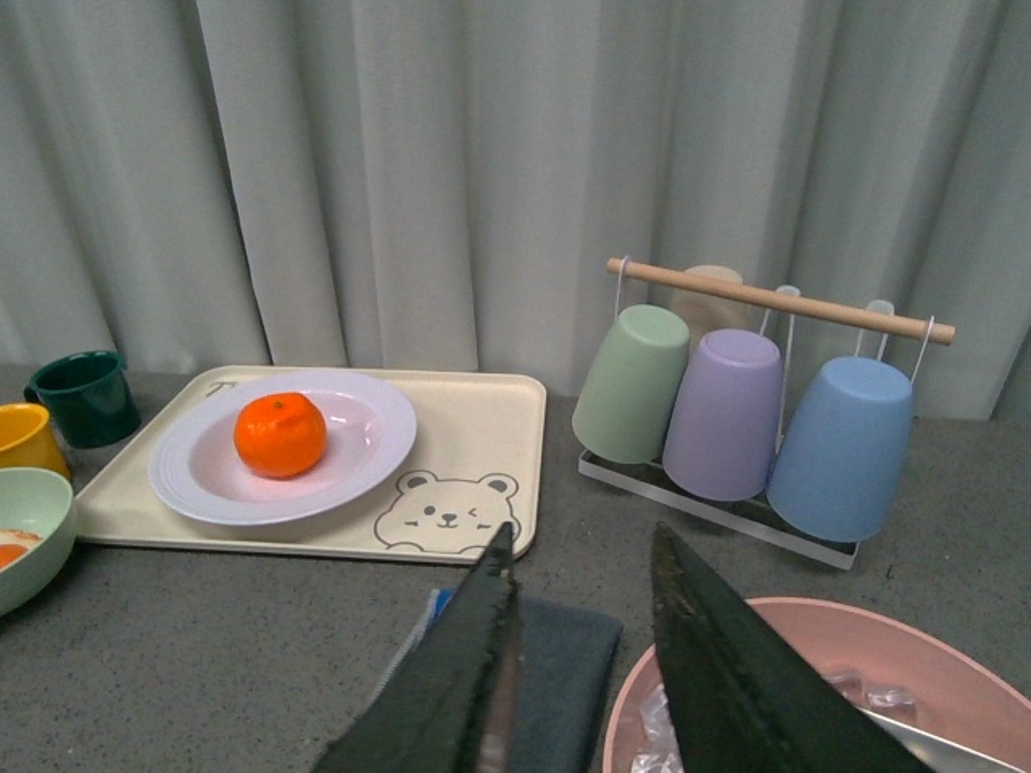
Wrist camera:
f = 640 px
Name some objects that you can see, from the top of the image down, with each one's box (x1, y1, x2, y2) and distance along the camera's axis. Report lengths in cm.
cup drying rack: [578, 258, 955, 570], 50.5 cm
green plastic cup: [572, 304, 689, 464], 47.5 cm
purple cup: [662, 329, 783, 502], 42.8 cm
dark green mug: [24, 351, 142, 448], 59.1 cm
blue cup: [767, 356, 913, 543], 40.1 cm
cream bear tray: [77, 366, 546, 564], 59.5 cm
pink plate: [148, 369, 417, 527], 53.7 cm
orange fruit: [234, 393, 327, 478], 53.3 cm
yellow mug: [0, 403, 71, 480], 54.9 cm
light green bowl: [0, 467, 77, 615], 48.8 cm
pink bowl: [602, 597, 1031, 773], 29.3 cm
dark gray cloth: [511, 597, 622, 773], 38.8 cm

